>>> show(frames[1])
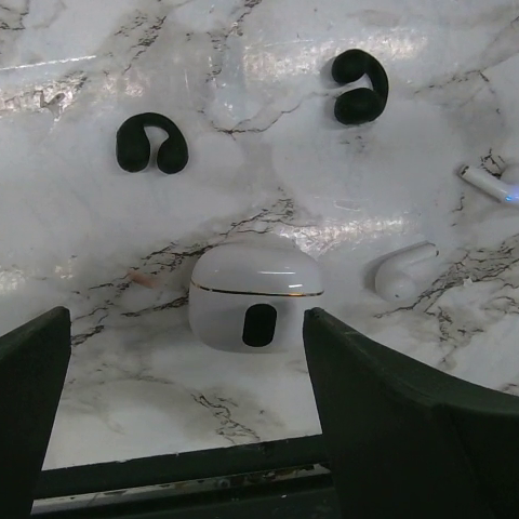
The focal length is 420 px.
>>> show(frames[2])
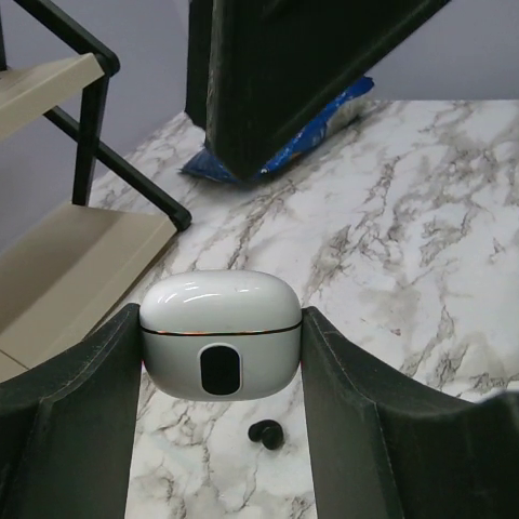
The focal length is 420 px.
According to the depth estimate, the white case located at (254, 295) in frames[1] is 16.2 centimetres from the camera.
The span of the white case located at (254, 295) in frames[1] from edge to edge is 5.3 centimetres.
